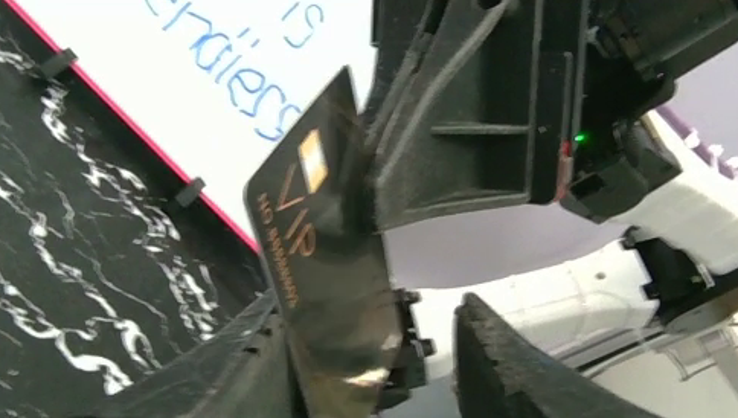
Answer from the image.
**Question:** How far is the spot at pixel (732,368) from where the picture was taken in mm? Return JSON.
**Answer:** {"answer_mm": 798}

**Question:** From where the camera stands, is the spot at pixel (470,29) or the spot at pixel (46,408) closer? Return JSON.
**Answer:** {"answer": "spot at pixel (470,29)"}

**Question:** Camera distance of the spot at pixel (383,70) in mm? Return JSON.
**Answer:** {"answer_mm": 188}

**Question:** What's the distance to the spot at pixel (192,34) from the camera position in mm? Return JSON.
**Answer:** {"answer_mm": 599}

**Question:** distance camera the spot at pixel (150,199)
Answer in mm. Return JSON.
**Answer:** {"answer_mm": 594}

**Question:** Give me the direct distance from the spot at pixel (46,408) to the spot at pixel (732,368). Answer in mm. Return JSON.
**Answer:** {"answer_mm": 760}

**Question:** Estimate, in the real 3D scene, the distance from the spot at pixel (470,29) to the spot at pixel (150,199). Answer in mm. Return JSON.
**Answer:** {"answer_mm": 467}

